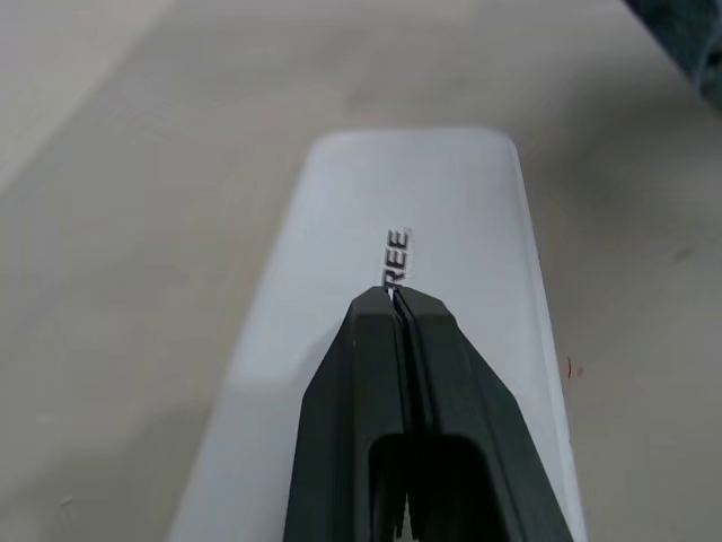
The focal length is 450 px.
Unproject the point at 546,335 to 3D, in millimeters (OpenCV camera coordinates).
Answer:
(48, 16, 114)

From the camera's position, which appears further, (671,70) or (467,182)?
(671,70)

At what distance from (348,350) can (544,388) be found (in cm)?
6.0

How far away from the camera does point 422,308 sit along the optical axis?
7.8cm

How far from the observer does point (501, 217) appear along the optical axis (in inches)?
5.34

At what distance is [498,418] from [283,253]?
85 mm

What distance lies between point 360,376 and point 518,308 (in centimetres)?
6.6

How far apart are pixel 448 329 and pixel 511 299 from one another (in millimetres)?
49

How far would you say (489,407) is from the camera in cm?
6.2

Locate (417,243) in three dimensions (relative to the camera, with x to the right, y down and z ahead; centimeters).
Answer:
(1.7, -0.8, 12.7)

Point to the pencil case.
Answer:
(428, 281)

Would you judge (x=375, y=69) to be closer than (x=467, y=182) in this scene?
No

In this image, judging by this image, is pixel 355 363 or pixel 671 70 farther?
pixel 671 70

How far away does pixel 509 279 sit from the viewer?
0.120 metres

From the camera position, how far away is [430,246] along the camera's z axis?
0.125 meters

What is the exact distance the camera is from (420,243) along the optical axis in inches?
4.98

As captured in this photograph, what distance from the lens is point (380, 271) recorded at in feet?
0.396

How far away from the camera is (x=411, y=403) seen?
6.3cm
